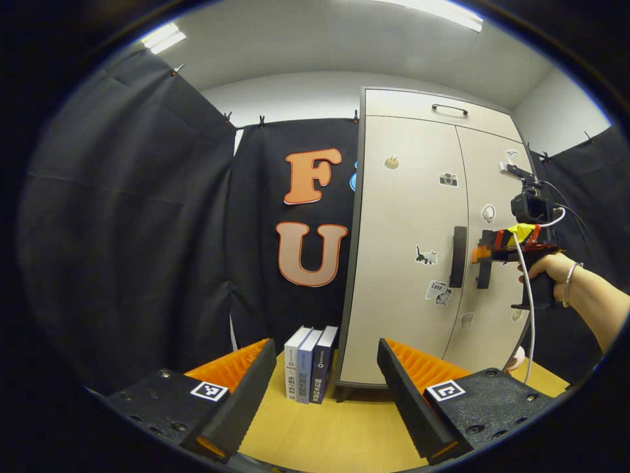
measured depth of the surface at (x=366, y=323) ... 44.7 cm
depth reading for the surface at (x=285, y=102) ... 116.1 cm
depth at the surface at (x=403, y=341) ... 42.1 cm
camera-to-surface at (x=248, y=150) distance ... 108.3 cm
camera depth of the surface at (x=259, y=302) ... 104.5 cm
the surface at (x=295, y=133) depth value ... 105.7 cm
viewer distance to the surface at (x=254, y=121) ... 115.5 cm
